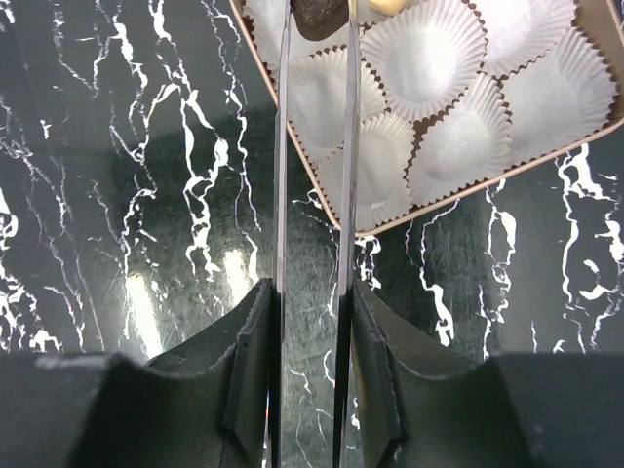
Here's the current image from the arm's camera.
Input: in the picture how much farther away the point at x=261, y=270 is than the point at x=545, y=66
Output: Looks like 77 mm.
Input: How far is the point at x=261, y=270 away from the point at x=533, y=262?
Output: Close to 208 mm.
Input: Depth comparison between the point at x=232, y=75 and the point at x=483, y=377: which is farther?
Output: Probably the point at x=232, y=75.
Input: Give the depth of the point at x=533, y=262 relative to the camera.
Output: It's 280 mm away.
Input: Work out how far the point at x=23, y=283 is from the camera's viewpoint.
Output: 354 mm or so.
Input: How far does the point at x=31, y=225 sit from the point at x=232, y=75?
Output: The distance is about 230 mm.
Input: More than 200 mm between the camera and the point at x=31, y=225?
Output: yes
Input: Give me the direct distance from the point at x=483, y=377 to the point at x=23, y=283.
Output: 431 mm
